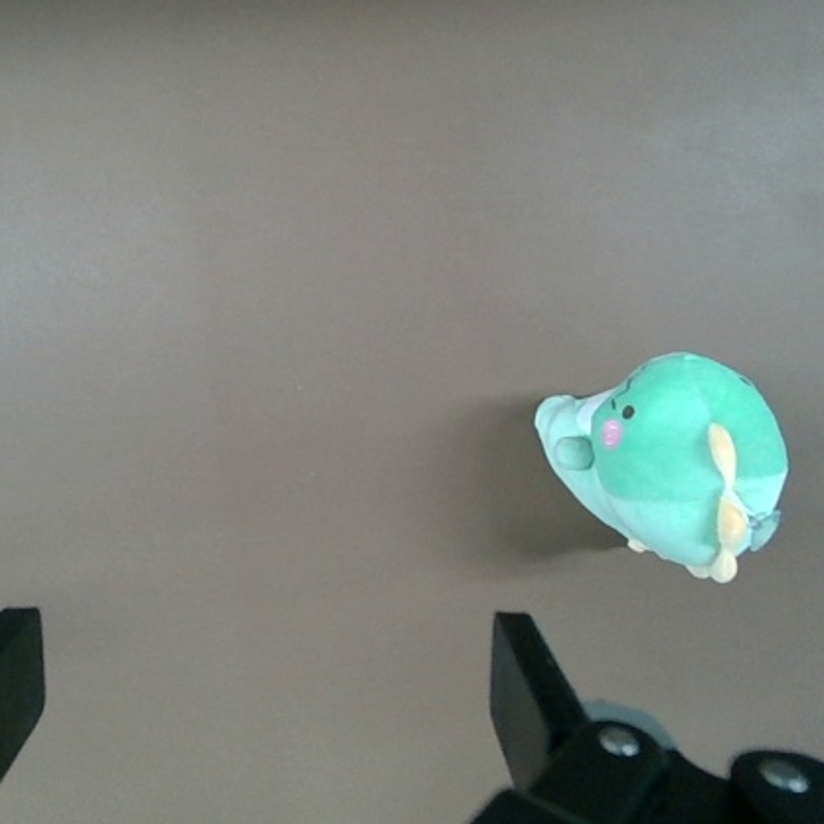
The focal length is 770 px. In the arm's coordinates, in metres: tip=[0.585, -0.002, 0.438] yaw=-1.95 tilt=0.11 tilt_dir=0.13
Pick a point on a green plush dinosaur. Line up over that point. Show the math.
Green plush dinosaur: at (672, 461)
Going straight down, the gripper lands at: (336, 416)
Error right in the image ≈ 0.192 m
Error up in the image ≈ -0.009 m
Image right, in the arm's axes = (cos(yaw), sin(yaw)) = (cos(-1.95), sin(-1.95)) = (-0.370, -0.929)
Image up, in the arm's axes = (-sin(yaw), cos(yaw)) = (0.929, -0.370)
Move = error right × image right + error up × image up = 0.192 × (-0.370, -0.929) + (-0.009) × (0.929, -0.370) = (-0.079, -0.175) m
New position = tip + move = (0.585, -0.002) + (-0.079, -0.175) = (0.506, -0.177) m
Distance to move = √((-0.079)² + (-0.175)²) = 0.192 m
Lined up to begin with (within 0.02 m)? 0.192 ≥ 0.02, so no
